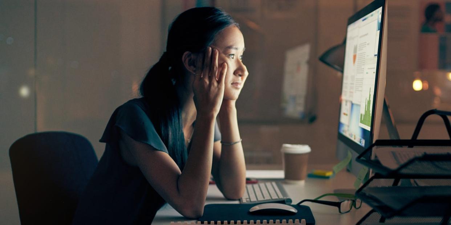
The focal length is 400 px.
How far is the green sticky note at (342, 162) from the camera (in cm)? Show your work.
Edge pixels: (352, 154), (333, 174)
Physical size ≈ 8.5 cm
Size in pixels = sqrt((352 - 333)^2 + (174 - 154)^2) = 28 px
Distance from the camera = focal length * physical size / size in pixels = 400 * 8.5 / 28 = 121.4 cm
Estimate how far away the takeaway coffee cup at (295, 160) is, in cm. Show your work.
Edge pixels: (295, 144), (295, 181)
Physical size ≈ 13.2 cm
Size in pixels = 181 - 144 = 37 px
Distance from the camera = focal length * physical size / size in pixels = 400 * 13.2 / 37 = 142.7 cm
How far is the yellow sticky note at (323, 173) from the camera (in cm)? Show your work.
Edge pixels: (311, 172), (333, 173)
Physical size ≈ 8.0 cm
Size in pixels = sqrt((333 - 311)^2 + (173 - 172)^2) = 22 px
Distance from the camera = focal length * physical size / size in pixels = 400 * 8.0 / 22 = 145.5 cm
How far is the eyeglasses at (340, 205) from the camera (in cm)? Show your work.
Edge pixels: (296, 203), (362, 203)
Physical size ≈ 16.5 cm
Size in pixels = 362 - 296 = 66 px
Distance from the camera = focal length * physical size / size in pixels = 400 * 16.5 / 66 = 100.0 cm
